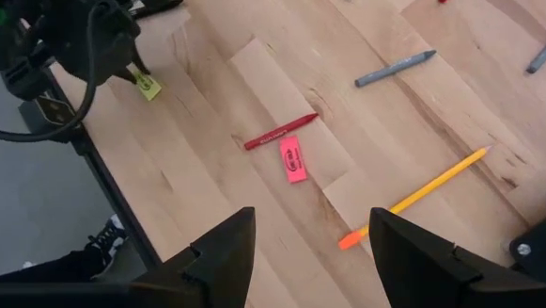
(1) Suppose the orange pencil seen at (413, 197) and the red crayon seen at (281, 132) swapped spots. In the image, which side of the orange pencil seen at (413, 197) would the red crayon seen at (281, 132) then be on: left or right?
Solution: right
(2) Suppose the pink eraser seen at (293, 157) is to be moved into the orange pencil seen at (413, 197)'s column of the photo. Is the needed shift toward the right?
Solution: yes
